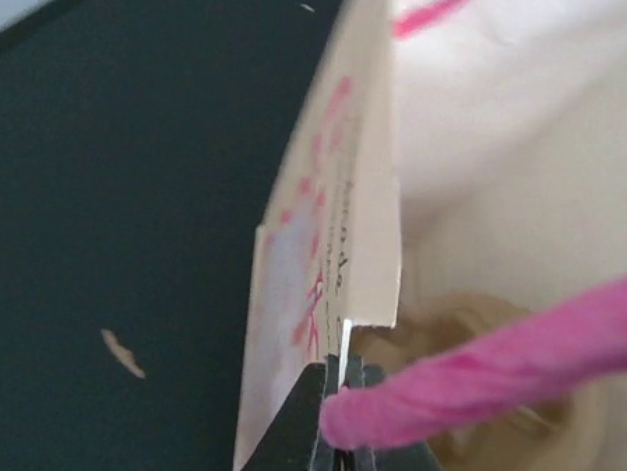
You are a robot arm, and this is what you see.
1. What distance is the spot at pixel 136,119 from the camera at?
A) 67.6 cm
B) 42.5 cm
B) 42.5 cm
2. Between the spot at pixel 127,361 and the spot at pixel 117,269, what's the distance?
A) 6.3 cm
B) 4.3 cm
A) 6.3 cm
3. what depth is the spot at pixel 117,269 at
A) 38.3 cm
B) 90.4 cm
C) 139.0 cm
D) 58.8 cm
A) 38.3 cm
